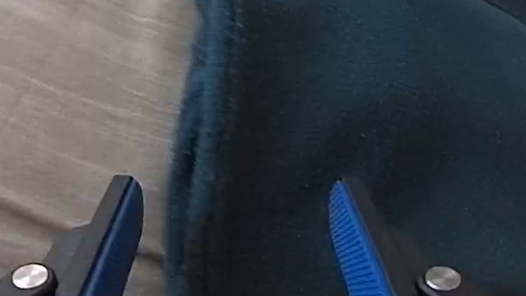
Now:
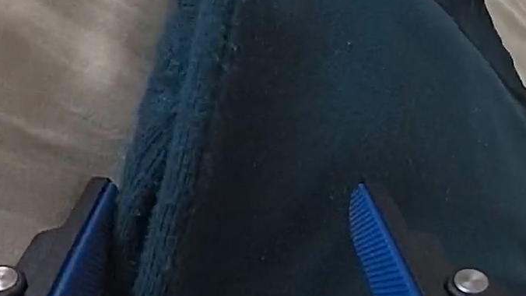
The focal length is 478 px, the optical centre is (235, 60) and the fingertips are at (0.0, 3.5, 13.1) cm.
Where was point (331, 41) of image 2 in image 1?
[340, 25]
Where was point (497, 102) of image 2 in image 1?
out of view
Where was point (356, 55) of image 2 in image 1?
[368, 33]
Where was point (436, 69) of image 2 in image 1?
[457, 37]
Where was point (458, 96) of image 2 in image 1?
[488, 56]
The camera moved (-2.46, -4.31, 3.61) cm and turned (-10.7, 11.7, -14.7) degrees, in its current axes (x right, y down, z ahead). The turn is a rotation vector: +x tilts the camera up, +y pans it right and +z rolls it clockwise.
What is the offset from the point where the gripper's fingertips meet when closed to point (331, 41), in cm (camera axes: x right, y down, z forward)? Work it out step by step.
In image 1: (340, 25)
Lens distortion: small
With the camera's turn undone = (340, 25) rotated by (10.7, -11.7, 14.7) degrees = (260, -49)
Shift in y = -49 - 41 = -90 px
Pixels from centre = -49 - 60 = -109 px
Depth = (focal length · move down - pixels from centre · move ahead) / shift = (478 · (-4.31) - (-109) · 3.61) / (-90) = (-2060.18 - (-393.49)) / (-90) = -1666.69 / (-90) = 18.5 cm
Right of the camera = (x - centre x) · depth / focal length = (331 - 235) · 18.5 / 478 = 3.7 cm
Down from the camera = (y - centre y) · depth / focal length = (41 - 60) · 18.5 / 478 = -0.7 cm
From the fingertips = (right, down, depth) - fingertips = (3.7, -0.7, 18.5) - (0.0, 3.5, 13.1) = (3.7, -4.2, 5.4) cm
Between the fingers? no
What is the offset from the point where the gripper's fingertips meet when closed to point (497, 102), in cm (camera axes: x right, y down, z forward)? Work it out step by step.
In image 1: out of view, so can't triangulate
Depth ≈ 31.4 cm
Right of the camera ≈ 19.4 cm
Down from the camera ≈ 3.1 cm
From the fingertips = (right, down, depth) - fingertips = (19.4, 3.1, 31.4) - (0.0, 3.5, 13.1) = (19.4, -0.4, 18.3) cm
Between the fingers? no
